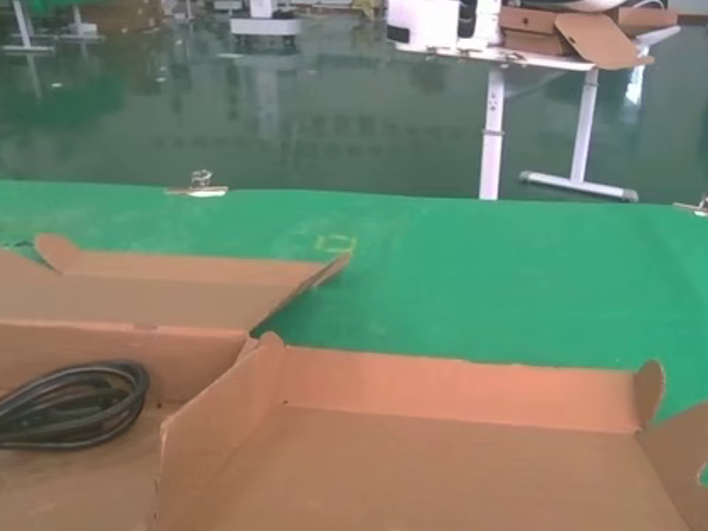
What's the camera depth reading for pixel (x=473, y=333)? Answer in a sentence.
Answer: From the lens, pixel (x=473, y=333) is about 488 mm away.
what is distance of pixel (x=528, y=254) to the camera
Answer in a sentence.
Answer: Relative to the camera, pixel (x=528, y=254) sits at a depth of 611 mm.
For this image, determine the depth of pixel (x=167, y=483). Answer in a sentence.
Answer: Pixel (x=167, y=483) lies at roughly 281 mm from the camera.
